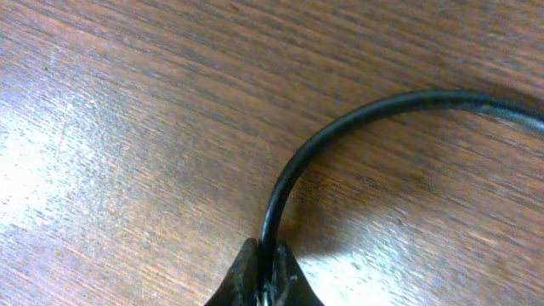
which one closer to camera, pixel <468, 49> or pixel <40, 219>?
Pixel <468, 49>.
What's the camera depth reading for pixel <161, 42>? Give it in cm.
Approximately 10.2 cm.
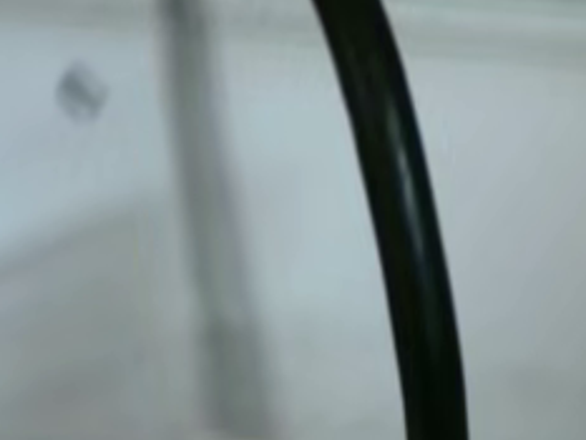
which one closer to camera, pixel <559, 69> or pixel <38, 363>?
Pixel <559, 69>.
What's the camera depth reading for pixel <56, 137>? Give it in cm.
Approximately 37.3 cm.
